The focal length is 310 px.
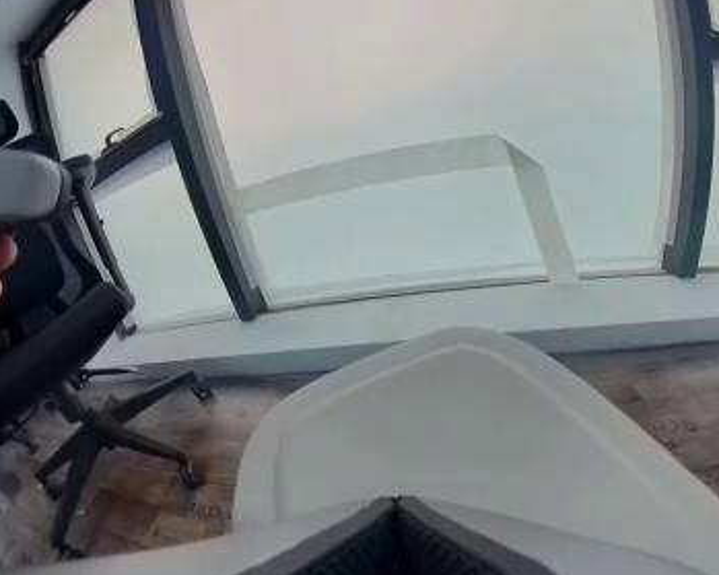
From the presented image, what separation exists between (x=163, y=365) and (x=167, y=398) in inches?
5.53

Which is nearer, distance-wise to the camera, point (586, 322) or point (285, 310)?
point (586, 322)

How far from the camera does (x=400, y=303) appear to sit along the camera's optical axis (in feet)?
3.476

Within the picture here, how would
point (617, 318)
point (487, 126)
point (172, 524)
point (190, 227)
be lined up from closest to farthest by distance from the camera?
point (172, 524) → point (617, 318) → point (487, 126) → point (190, 227)

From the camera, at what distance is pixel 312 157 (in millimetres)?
1064

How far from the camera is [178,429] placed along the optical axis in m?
0.871

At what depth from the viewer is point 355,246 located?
1.151 meters

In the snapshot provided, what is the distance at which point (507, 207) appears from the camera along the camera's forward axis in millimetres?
966

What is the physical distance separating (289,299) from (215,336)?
1.106ft

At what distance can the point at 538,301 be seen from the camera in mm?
871

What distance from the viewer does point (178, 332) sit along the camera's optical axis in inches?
53.95

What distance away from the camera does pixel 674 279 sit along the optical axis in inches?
31.15

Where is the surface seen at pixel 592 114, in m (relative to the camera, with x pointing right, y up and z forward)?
(0.699, 0.578, 0.785)

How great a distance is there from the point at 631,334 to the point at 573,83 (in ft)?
2.549

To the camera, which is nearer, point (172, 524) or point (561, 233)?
point (172, 524)

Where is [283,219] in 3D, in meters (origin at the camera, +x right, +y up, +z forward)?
(-0.285, 0.258, 1.175)

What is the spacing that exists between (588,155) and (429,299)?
714mm

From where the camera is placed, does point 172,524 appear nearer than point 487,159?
Yes

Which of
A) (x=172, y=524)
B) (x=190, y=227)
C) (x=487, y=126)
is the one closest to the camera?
(x=172, y=524)

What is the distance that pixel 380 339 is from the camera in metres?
0.882

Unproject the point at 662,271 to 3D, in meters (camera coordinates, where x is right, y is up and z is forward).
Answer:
(1.102, 0.115, 0.853)

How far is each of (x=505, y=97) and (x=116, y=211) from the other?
1.653 m

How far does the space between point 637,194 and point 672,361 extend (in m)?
0.581
